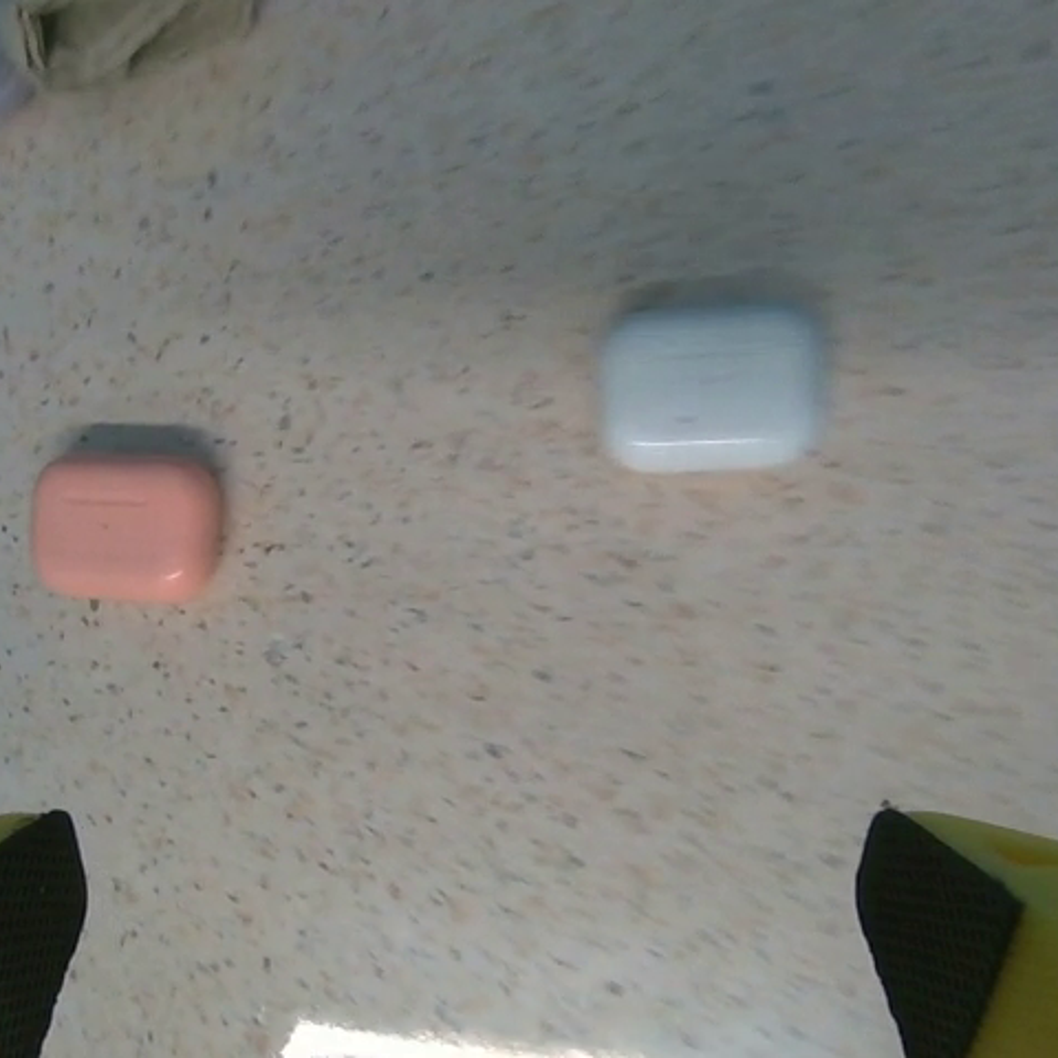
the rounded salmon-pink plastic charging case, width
0.057 m

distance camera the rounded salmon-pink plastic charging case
0.254 m

